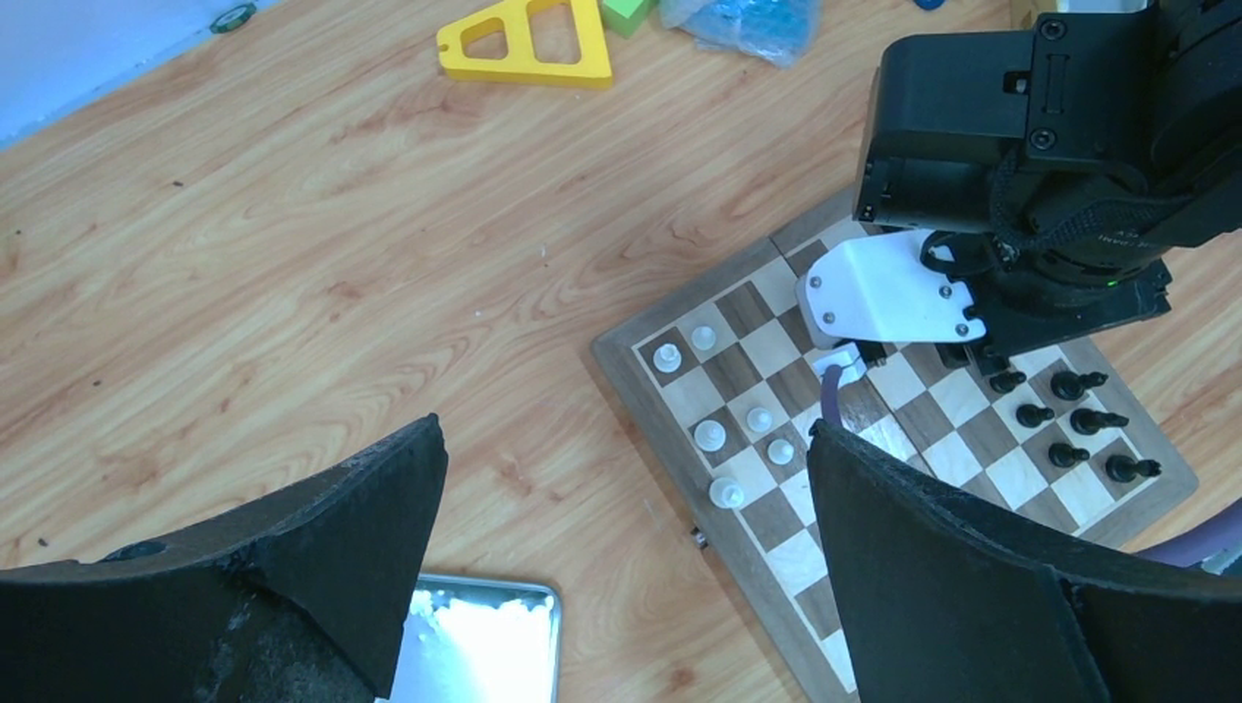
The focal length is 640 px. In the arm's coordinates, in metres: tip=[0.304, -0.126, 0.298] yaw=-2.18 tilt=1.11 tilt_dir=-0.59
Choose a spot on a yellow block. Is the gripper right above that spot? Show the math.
Yellow block: at (588, 28)
Where the gripper would land: (644, 477)
Offset right in the picture: about -0.043 m
Offset up in the picture: about 0.330 m
Picture right, in the arm's axes = (cos(yaw), sin(yaw)) = (cos(-2.18), sin(-2.18)) = (-0.572, -0.820)
Picture up, in the arm's axes = (-sin(yaw), cos(yaw)) = (0.820, -0.572)
Move = offset right * picture right + offset up * picture up = -0.043 * (-0.572, -0.820) + 0.330 * (0.820, -0.572) = (0.295, -0.153) m
New position = tip + move = (0.304, -0.126) + (0.295, -0.153) = (0.599, -0.279) m
Length of the move = sqrt(0.295^2 + (-0.153)^2) = 0.332 m
Lined up (within 0.02 m)? 0.332 >= 0.02, so no
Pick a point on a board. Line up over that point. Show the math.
Board: at (920, 409)
Where the gripper would land: (644, 477)
Offset right in the picture: about 0.180 m
Offset up in the picture: about 0.043 m
Picture right, in the arm's axes = (cos(yaw), sin(yaw)) = (cos(-2.18), sin(-2.18)) = (-0.572, -0.820)
Picture up, in the arm's axes = (-sin(yaw), cos(yaw)) = (0.820, -0.572)
Move = offset right * picture right + offset up * picture up = 0.180 * (-0.572, -0.820) + 0.043 * (0.820, -0.572) = (-0.068, -0.172) m
New position = tip + move = (0.304, -0.126) + (-0.068, -0.172) = (0.236, -0.298) m
Length of the move = sqrt((-0.068)^2 + (-0.172)^2) = 0.185 m
Lined up before moving (within 0.02 m)? 0.185 >= 0.02, so no
